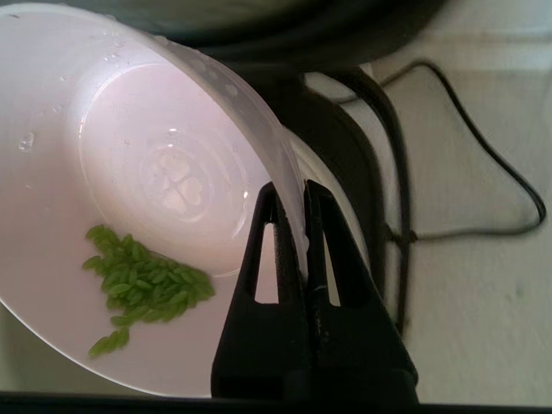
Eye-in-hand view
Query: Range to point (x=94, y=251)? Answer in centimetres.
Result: 20.2 centimetres.
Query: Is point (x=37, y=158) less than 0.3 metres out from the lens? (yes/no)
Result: Yes.
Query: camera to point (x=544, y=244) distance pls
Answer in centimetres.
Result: 35.6 centimetres.
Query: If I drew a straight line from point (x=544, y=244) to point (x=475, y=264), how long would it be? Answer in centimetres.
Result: 6.5 centimetres.
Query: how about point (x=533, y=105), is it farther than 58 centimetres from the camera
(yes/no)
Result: No.
